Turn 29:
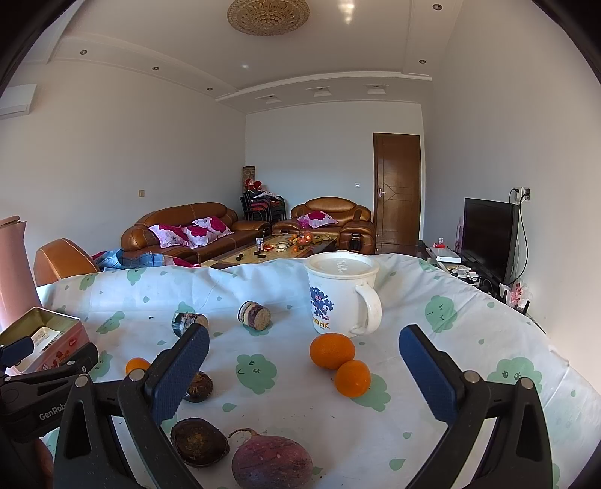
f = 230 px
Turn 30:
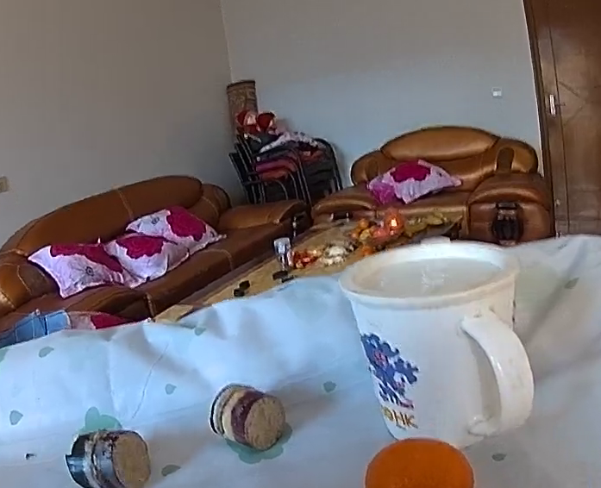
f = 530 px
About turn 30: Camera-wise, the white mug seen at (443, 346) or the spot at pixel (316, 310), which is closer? the white mug seen at (443, 346)
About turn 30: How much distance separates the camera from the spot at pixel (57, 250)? 247 centimeters
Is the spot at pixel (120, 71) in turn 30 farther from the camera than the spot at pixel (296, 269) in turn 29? yes
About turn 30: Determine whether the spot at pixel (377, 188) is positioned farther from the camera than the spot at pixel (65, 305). yes
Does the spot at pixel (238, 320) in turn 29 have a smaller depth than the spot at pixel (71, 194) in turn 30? yes
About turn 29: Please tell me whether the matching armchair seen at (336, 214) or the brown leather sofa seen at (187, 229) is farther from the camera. the matching armchair
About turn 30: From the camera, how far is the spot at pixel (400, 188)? 345 centimeters
